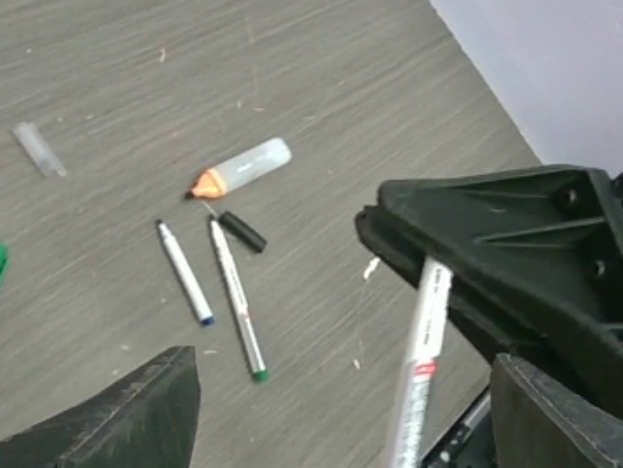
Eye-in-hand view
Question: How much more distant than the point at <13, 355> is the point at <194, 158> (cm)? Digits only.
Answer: 11.5

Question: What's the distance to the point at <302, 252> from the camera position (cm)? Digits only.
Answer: 57.2

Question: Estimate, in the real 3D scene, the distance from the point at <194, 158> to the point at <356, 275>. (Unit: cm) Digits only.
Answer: 16.6

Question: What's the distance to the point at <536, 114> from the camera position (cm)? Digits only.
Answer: 79.3

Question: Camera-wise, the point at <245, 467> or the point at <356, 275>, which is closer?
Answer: point at <245, 467>

